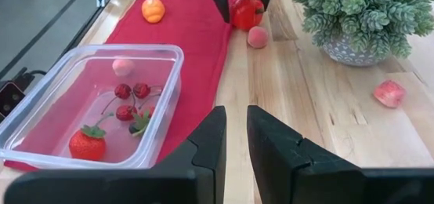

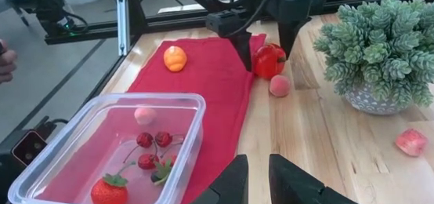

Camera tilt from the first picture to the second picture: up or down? up
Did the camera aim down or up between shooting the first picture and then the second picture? up
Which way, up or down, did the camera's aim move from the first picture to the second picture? up
